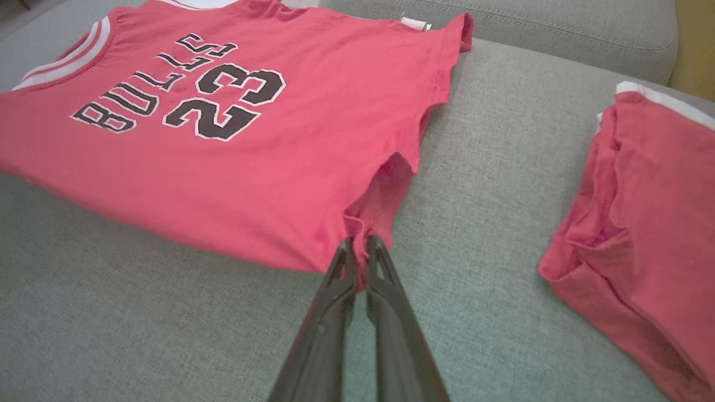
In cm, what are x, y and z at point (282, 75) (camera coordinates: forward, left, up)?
(24.3, 6.8, 13.2)

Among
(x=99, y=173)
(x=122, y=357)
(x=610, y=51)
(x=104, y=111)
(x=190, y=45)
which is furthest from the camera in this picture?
(x=610, y=51)

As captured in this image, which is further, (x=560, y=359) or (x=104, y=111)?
(x=104, y=111)

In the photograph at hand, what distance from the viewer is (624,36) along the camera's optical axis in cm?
33.6

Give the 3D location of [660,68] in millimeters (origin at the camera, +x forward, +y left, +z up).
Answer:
(345, -408, 208)

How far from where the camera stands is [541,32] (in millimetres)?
359

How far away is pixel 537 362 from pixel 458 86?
0.704 feet

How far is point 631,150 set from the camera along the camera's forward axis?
0.147m

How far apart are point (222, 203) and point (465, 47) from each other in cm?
26.7

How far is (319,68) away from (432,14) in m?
0.263

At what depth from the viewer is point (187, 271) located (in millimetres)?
175

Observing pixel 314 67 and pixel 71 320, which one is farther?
pixel 314 67

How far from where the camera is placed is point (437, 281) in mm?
163

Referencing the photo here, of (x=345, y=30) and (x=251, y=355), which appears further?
(x=345, y=30)

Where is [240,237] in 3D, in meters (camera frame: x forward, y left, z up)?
(0.155, 0.067, -0.008)

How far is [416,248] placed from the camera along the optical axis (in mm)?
171

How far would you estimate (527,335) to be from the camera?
149mm

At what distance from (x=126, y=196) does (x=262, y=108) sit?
11.6 cm

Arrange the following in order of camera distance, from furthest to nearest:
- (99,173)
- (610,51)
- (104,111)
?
1. (610,51)
2. (104,111)
3. (99,173)

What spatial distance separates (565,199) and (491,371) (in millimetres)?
123

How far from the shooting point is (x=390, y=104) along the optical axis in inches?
8.72

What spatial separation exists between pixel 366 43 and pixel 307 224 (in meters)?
0.214

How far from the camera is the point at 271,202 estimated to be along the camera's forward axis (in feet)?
0.560
